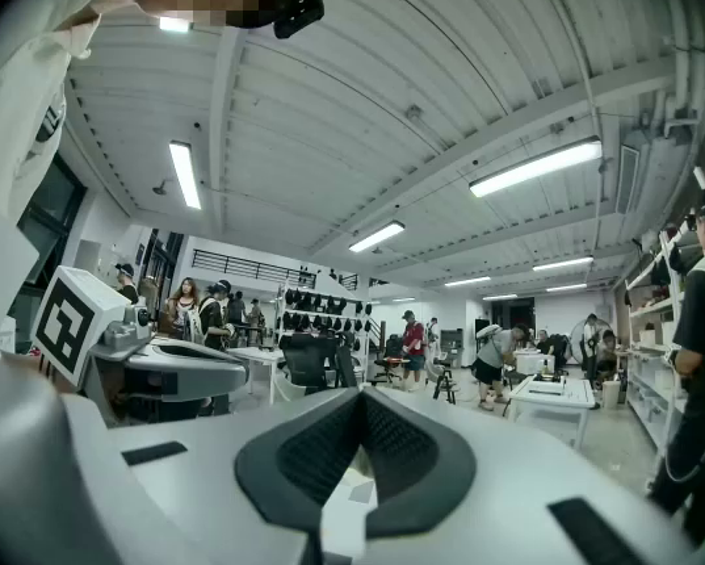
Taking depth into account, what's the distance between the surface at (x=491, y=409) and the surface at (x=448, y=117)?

12.3 feet

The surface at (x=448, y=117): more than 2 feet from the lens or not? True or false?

True

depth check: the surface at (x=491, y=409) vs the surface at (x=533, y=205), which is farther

The surface at (x=491, y=409)

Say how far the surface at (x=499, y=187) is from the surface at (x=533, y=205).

3.9 feet

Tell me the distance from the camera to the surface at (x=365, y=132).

5.0 feet

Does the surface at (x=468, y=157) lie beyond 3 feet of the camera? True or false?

True

